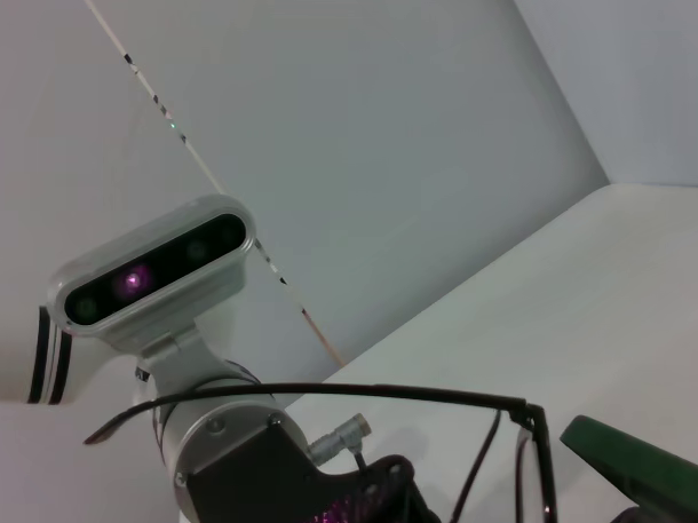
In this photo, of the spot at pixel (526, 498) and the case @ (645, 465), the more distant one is the spot at pixel (526, 498).
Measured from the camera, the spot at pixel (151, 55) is 65.2cm away.
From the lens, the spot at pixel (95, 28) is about 63.5cm away.
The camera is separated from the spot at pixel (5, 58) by 61.7cm.
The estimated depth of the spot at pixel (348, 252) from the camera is 74.0cm.
